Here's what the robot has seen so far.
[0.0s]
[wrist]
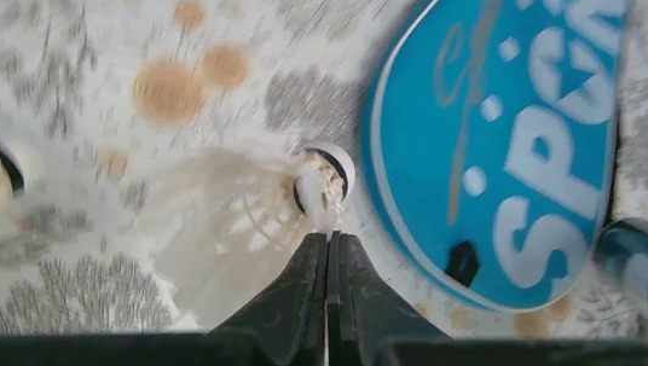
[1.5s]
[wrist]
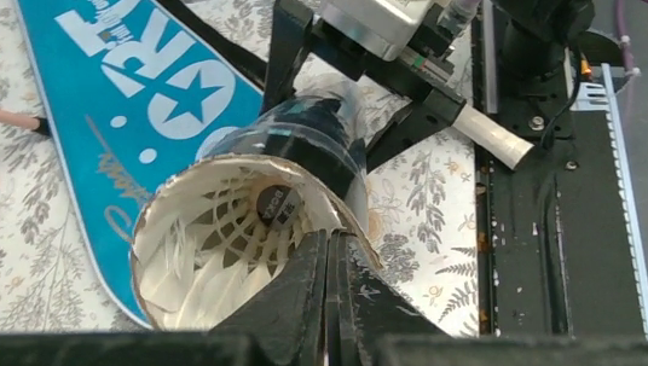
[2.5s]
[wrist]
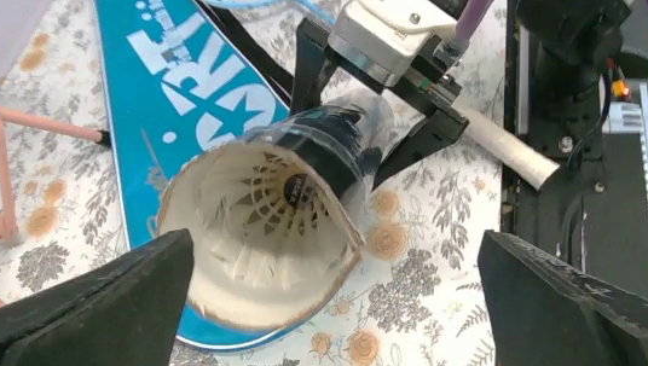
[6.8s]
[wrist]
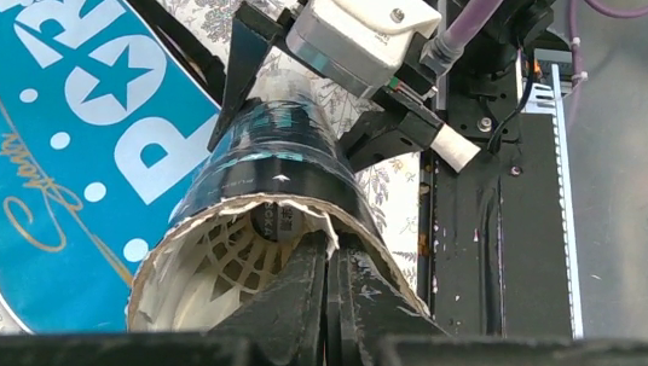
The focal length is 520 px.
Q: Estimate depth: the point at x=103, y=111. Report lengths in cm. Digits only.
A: 50.4
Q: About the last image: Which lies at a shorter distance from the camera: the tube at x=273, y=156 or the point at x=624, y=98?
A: tube at x=273, y=156
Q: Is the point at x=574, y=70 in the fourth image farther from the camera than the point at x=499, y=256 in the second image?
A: Yep
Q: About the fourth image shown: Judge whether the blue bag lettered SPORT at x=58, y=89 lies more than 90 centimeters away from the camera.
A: Nope
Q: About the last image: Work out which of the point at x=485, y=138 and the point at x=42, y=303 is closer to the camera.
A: point at x=42, y=303
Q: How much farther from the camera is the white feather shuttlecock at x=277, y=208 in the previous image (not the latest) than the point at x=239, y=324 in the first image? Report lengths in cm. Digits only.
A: 11.2
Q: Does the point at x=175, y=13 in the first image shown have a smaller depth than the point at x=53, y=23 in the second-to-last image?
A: Yep
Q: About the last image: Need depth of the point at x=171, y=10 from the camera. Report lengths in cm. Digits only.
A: 56.5
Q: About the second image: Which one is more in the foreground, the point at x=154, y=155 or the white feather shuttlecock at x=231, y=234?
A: white feather shuttlecock at x=231, y=234
